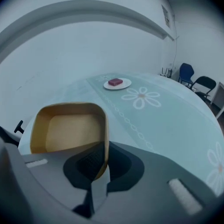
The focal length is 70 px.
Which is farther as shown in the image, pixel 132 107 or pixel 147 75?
pixel 147 75

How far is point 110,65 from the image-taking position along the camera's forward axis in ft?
2.281

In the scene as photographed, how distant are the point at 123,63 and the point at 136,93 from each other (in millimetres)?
742

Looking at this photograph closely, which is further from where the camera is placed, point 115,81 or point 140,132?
point 115,81

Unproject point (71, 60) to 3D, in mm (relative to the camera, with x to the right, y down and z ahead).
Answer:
(-369, -477, 448)

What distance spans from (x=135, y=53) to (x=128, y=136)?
1.155 m

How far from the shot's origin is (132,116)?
200 mm

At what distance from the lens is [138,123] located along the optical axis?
0.586 ft

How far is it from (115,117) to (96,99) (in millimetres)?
144

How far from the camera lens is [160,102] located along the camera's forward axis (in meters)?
0.223

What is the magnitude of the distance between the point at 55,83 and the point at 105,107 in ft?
2.011

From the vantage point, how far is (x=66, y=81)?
0.525m

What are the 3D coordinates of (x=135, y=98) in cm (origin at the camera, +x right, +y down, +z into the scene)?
(9.7, -5.4, 25.8)

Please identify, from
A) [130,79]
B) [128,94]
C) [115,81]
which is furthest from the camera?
[130,79]

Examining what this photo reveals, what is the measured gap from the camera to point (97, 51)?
526 millimetres

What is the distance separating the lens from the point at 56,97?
41.5 centimetres

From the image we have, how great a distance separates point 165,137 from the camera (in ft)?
0.453
